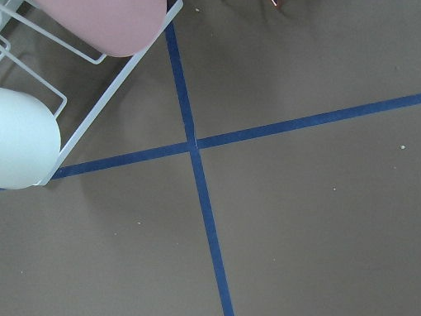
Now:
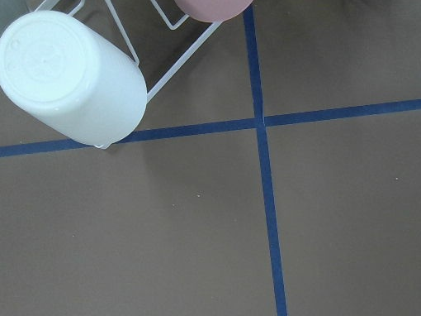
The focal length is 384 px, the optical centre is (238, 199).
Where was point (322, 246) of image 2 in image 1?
[266, 262]
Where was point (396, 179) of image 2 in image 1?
[335, 189]
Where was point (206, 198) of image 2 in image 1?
[147, 224]
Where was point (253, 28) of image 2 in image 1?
[178, 53]
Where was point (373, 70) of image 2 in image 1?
[301, 83]
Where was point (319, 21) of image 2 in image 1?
[243, 39]
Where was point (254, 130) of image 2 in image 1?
[188, 153]
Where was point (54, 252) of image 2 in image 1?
[5, 290]
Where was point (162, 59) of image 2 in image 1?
[91, 92]
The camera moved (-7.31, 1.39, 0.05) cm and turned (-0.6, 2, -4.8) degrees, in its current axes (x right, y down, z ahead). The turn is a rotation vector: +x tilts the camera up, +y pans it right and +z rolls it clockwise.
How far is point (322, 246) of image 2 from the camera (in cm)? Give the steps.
In image 1: (266, 262)
Lens distortion: small
Without the rotation = (266, 262) rotated by (0.6, -2, 4.8) degrees = (247, 259)
Disparity in x = 247 - 322 = -75 px
Pixels from centre = 247 - 238 = 9 px
Depth = (focal length * move right - pixels from centre * move ahead) / disparity = (384 * (-7.31) - 9 * 0.05) / (-75) = (-2807.04 - 0.45) / (-75) = -2807.49 / (-75) = 37.4 cm
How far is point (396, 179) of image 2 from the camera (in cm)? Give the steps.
In image 1: (335, 189)
Lens distortion: small
Without the rotation = (335, 189) rotated by (0.6, -2, 4.8) degrees = (322, 193)
Disparity in x = 322 - 396 = -74 px
Pixels from centre = 322 - 238 = 84 px
Depth = (focal length * move right - pixels from centre * move ahead) / disparity = (384 * (-7.31) - 84 * 0.05) / (-74) = (-2807.04 - 4.2) / (-74) = -2811.24 / (-74) = 38.0 cm
